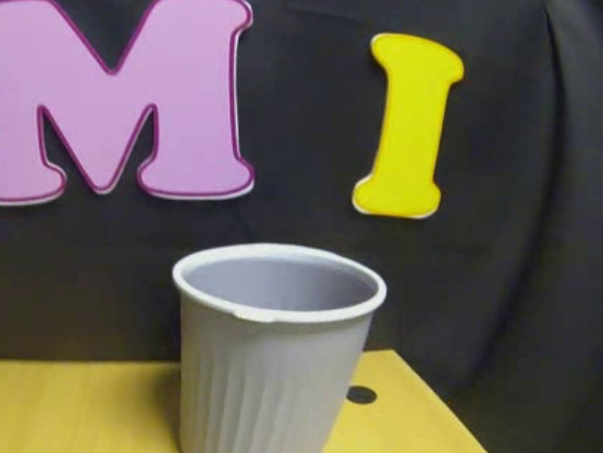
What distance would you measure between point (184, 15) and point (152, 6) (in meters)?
0.041

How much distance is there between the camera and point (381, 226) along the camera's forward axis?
0.738 m

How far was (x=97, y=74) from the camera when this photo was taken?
508mm

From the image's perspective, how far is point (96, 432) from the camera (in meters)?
0.494

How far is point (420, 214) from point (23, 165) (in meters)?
0.605

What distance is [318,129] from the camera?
0.648 metres

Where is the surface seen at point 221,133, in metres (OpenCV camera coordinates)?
(-0.096, -0.136, 0.594)

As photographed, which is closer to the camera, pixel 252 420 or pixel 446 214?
pixel 252 420

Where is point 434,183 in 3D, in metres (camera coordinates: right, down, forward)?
(0.230, -0.083, 0.749)

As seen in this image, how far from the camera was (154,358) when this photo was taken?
674 mm

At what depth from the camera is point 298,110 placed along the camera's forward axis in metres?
0.628

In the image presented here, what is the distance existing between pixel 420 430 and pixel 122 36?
71.7 cm

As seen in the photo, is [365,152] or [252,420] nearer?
[252,420]

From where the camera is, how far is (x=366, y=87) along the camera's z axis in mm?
654

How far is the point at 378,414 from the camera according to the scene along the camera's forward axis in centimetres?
65.1

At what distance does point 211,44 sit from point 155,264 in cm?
34.9

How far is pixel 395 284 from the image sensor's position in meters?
0.793

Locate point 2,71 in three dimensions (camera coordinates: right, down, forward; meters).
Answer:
(-0.337, -0.235, 0.457)

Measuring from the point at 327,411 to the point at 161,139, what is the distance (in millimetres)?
413

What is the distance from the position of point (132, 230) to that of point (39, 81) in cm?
25.6
